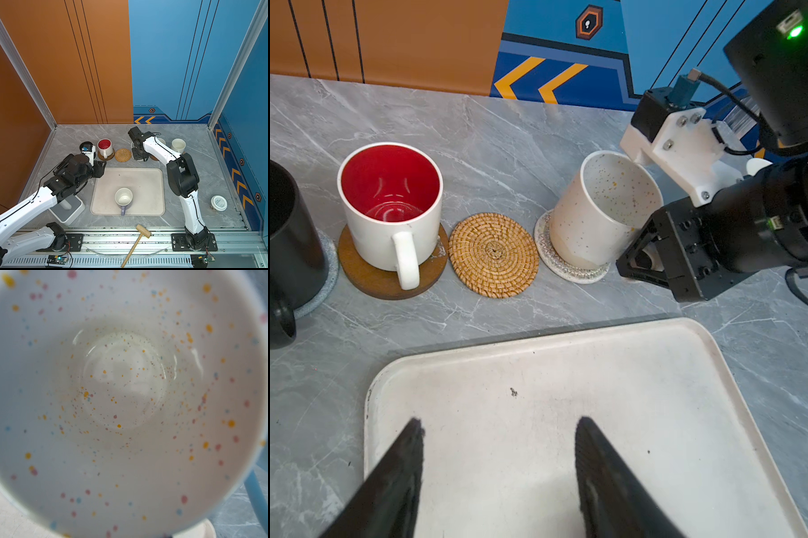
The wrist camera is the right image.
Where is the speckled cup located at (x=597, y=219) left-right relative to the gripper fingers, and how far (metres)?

Roughly 0.091 metres to the right.

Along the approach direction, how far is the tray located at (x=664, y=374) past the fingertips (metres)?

Estimated 0.182 metres.

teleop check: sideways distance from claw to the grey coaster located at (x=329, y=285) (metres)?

About 0.161 metres to the left.

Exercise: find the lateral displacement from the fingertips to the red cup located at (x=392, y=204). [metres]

Something like 0.107 metres to the left.

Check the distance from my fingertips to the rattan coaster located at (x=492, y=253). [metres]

I'd put it at 0.263 metres.

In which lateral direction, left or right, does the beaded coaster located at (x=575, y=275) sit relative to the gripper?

Right!

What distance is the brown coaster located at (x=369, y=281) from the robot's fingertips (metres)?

approx 0.237 metres

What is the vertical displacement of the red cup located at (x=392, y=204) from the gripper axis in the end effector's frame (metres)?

Target offset 0.001 metres up.

